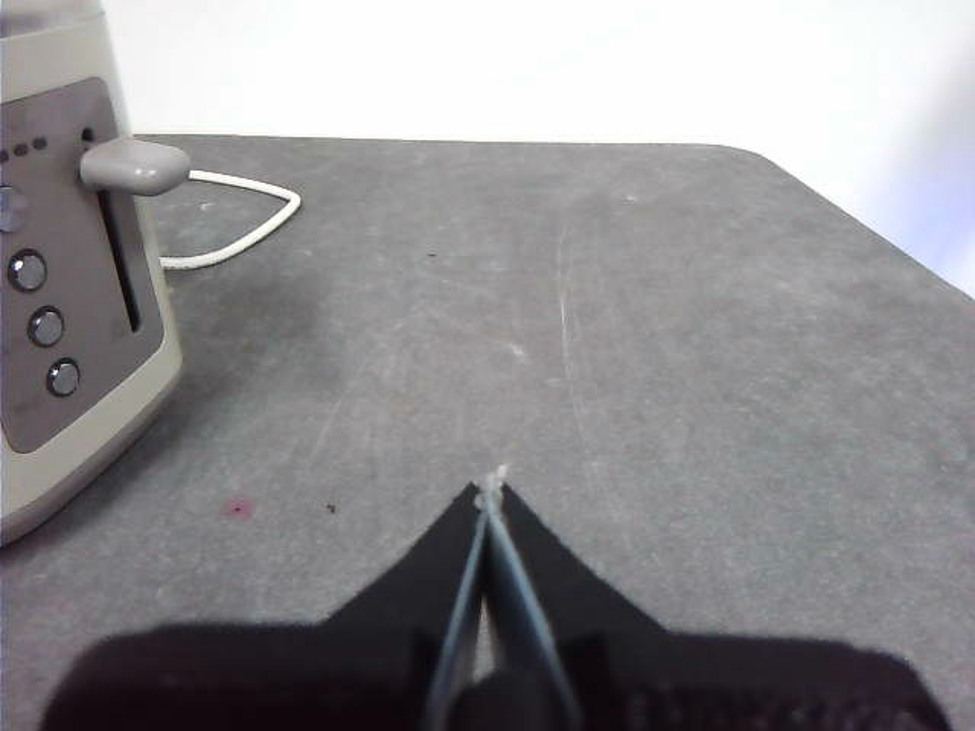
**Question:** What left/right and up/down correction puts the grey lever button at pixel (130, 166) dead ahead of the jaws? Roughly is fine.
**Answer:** About 5 in left and 2 in up.

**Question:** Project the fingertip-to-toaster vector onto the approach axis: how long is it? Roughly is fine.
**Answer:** 5 in.

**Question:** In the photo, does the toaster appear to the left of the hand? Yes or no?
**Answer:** Yes

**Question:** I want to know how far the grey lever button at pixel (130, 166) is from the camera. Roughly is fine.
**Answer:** The grey lever button at pixel (130, 166) sits about 9 in away.

